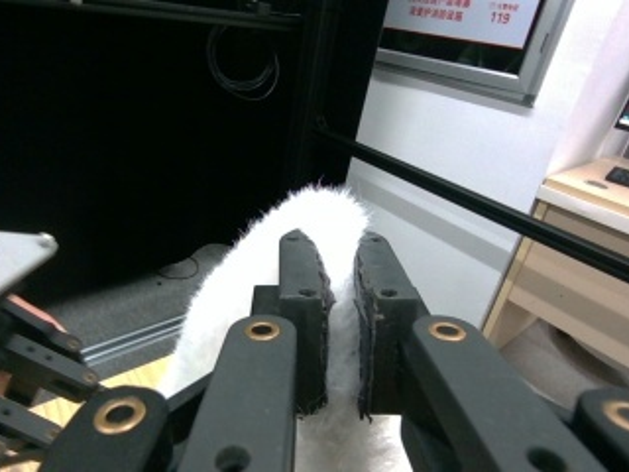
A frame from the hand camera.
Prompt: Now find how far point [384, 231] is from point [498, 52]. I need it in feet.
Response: 2.4 feet

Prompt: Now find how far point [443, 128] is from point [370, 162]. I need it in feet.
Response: 1.0 feet

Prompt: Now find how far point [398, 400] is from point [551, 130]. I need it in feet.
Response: 4.2 feet

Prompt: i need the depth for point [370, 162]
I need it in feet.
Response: 4.2 feet

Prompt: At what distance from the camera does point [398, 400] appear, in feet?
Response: 0.3 feet

